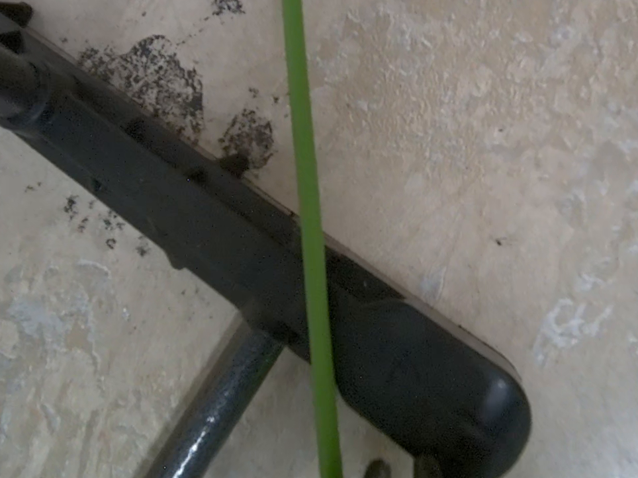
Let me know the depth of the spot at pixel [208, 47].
around 16 centimetres
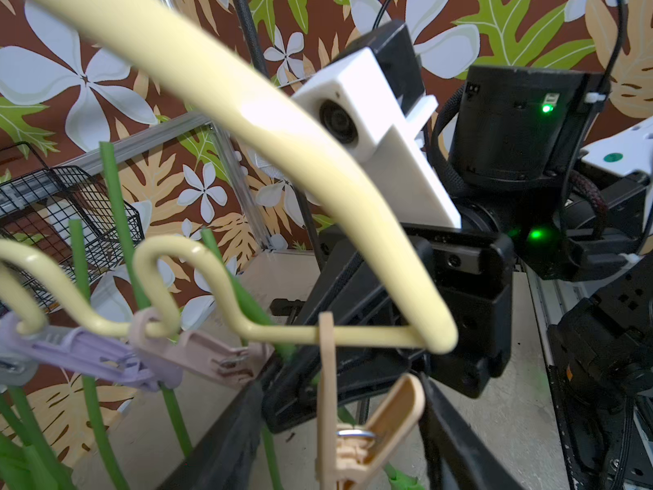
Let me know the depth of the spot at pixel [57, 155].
around 47 centimetres
